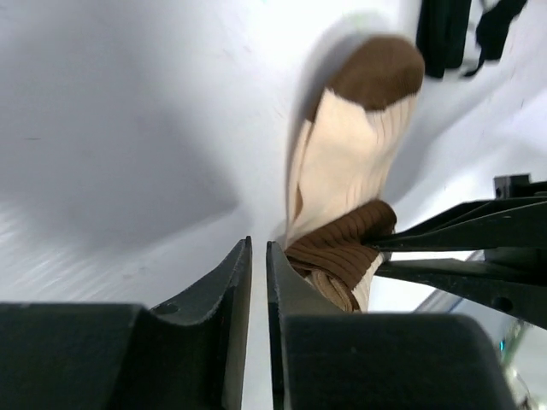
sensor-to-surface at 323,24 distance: 15.2 centimetres
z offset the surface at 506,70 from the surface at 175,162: 12.6 centimetres
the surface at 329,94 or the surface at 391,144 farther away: The surface at 391,144
